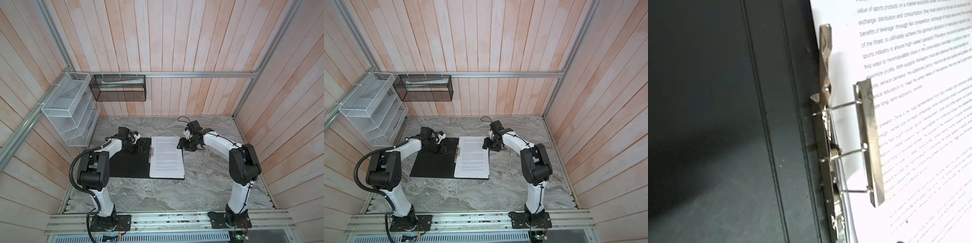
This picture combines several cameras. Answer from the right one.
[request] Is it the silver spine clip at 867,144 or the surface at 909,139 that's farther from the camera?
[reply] The surface at 909,139 is further.
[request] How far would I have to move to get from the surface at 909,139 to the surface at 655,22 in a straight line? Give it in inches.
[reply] roughly 6.7 inches
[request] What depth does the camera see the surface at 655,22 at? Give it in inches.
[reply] About 4.1 inches from the camera.
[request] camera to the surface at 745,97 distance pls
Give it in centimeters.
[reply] Approximately 12.7 centimeters.
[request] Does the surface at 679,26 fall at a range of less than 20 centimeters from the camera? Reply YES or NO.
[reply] YES.
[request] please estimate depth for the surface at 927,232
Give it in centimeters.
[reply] 21.9 centimeters.
